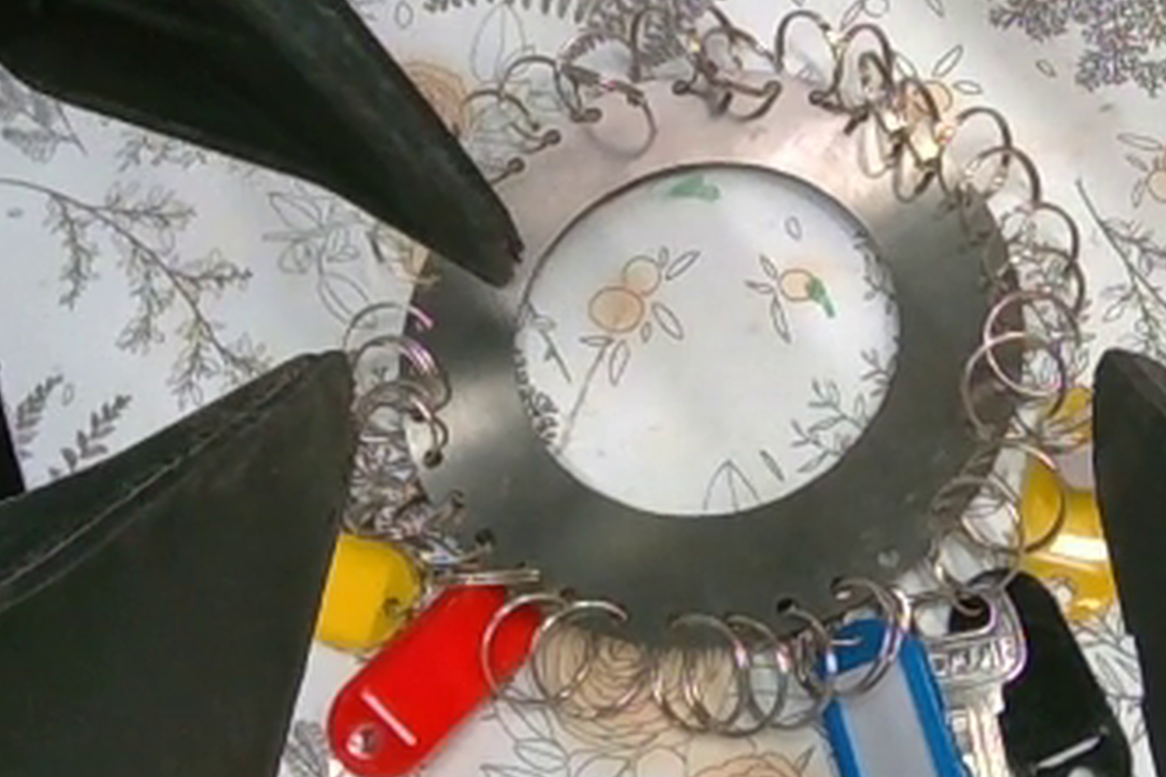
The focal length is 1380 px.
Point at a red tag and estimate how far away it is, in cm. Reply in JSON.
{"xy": [421, 684], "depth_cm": 27.1}
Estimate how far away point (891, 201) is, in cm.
32.1
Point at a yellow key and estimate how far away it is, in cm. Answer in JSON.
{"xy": [372, 586], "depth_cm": 29.0}
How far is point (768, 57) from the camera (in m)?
0.346
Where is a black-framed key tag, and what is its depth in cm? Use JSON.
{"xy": [1066, 743], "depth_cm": 25.9}
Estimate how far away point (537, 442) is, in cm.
30.4
